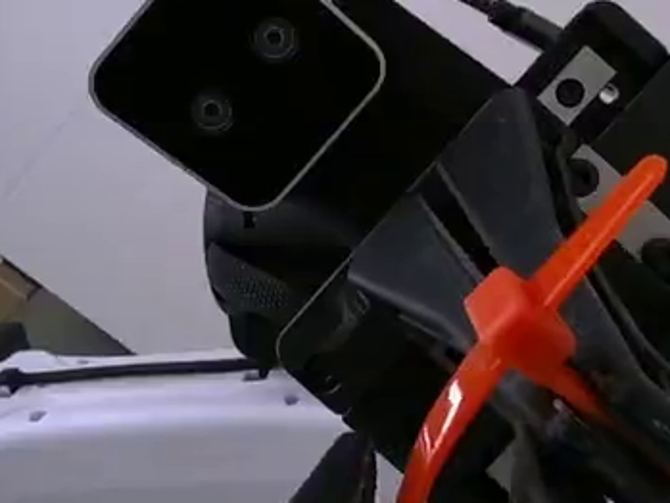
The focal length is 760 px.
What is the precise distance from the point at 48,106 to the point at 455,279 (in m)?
0.77

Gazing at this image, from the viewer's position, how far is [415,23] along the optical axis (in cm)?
16.2

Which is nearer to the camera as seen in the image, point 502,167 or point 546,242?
point 546,242

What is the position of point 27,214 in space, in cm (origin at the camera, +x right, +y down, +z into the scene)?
(-31.5, -4.1, 83.3)

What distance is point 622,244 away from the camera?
131mm

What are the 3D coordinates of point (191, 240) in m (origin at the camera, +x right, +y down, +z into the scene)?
(-0.149, -0.013, 0.827)

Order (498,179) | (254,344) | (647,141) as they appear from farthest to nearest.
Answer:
(254,344)
(647,141)
(498,179)

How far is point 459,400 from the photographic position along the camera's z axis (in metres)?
0.08

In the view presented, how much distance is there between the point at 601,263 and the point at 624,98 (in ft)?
0.14

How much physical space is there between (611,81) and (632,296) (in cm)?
4.9

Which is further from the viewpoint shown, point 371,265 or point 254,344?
point 254,344

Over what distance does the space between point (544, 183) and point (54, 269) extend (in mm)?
812

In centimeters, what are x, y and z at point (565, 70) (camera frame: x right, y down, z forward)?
(4.8, -3.7, 14.9)

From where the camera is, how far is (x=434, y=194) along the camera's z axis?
135mm

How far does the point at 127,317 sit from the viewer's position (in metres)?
0.86

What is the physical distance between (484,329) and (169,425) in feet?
0.71

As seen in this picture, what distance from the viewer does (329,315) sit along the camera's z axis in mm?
151

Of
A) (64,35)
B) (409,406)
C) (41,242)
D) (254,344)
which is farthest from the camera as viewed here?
(41,242)

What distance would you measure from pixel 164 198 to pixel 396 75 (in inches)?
26.75

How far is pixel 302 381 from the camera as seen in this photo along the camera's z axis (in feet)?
0.51

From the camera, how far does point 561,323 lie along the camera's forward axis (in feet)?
0.24

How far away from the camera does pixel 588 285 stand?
3.26 inches

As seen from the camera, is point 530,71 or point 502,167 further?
point 530,71
